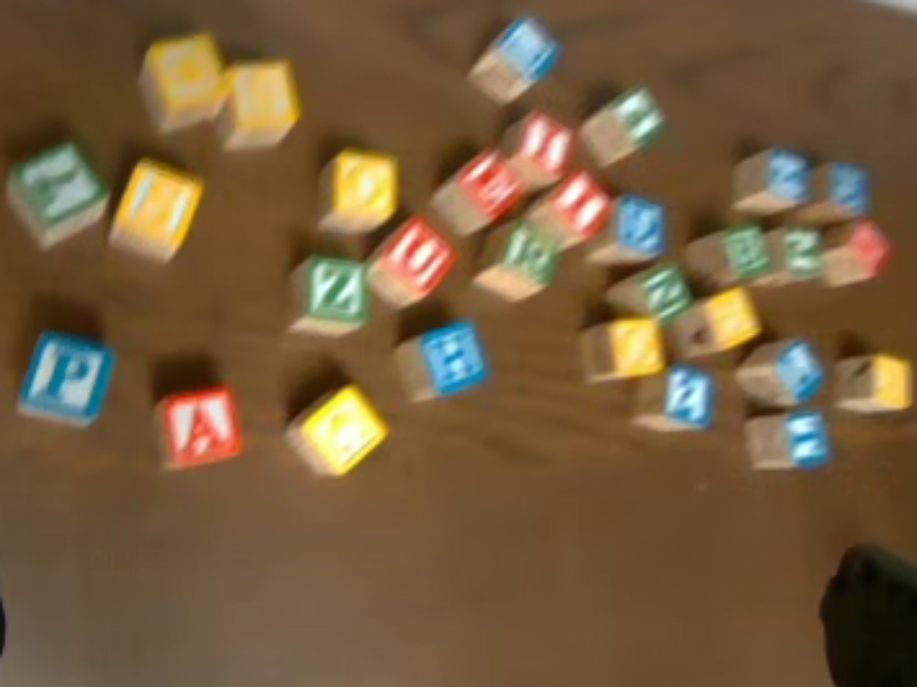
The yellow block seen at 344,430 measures 3.3 centimetres across.
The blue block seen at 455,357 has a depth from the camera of 41.5 centimetres.
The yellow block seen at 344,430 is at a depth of 38.4 centimetres.
